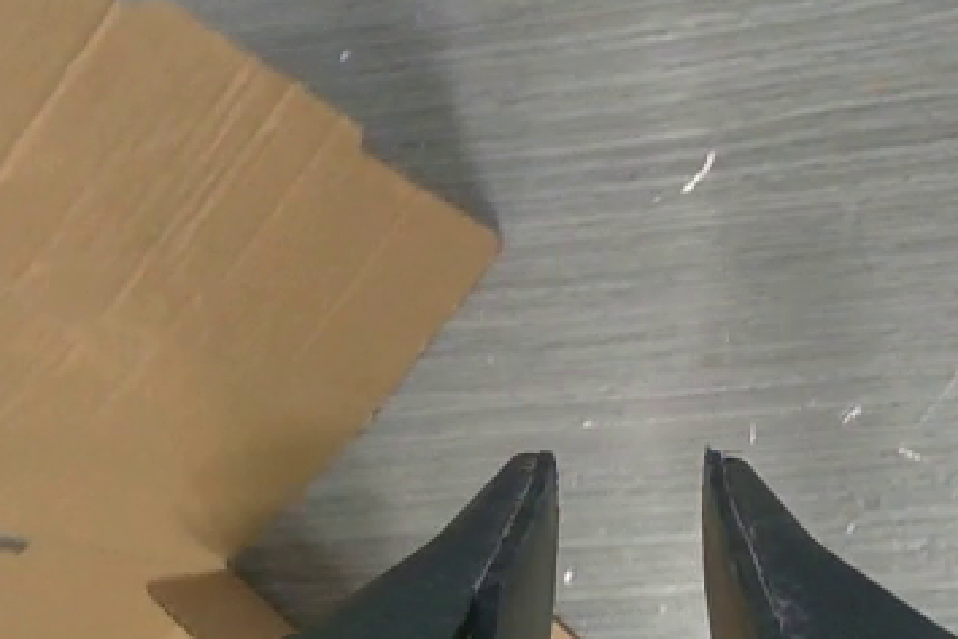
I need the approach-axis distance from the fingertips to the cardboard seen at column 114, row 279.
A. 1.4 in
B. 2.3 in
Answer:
B
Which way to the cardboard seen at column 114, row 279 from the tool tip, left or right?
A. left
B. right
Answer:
A
